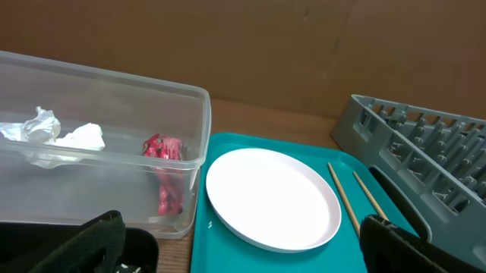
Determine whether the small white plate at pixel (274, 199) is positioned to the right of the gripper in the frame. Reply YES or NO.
YES.
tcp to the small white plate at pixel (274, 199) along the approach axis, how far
Roughly 19.9 cm ahead of the tips.
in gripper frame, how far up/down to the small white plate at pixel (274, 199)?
It's 15.7 cm down in the gripper's frame.
